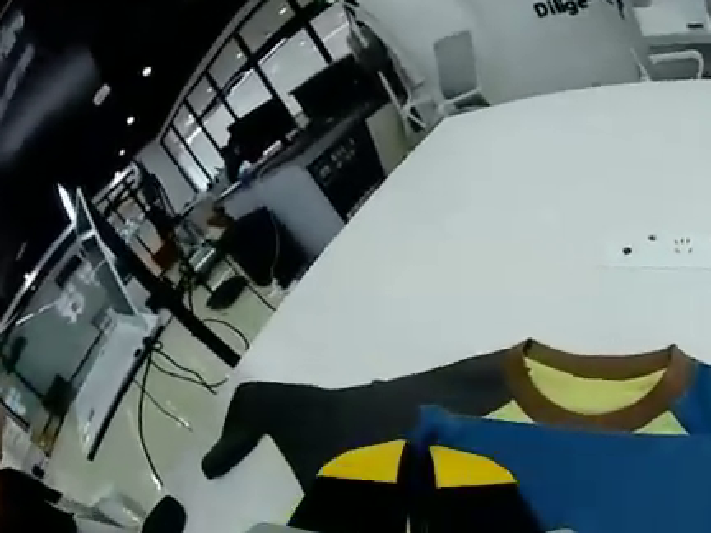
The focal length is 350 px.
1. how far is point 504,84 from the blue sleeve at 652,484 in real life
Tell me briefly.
Estimated: 99 inches.
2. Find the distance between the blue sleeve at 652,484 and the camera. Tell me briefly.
Its depth is about 4 inches.
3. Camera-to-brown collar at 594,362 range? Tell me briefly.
Somewhere near 8 inches.
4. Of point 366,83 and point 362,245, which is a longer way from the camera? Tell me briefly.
I'd go with point 366,83.
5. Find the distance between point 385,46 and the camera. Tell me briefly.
About 77 inches.
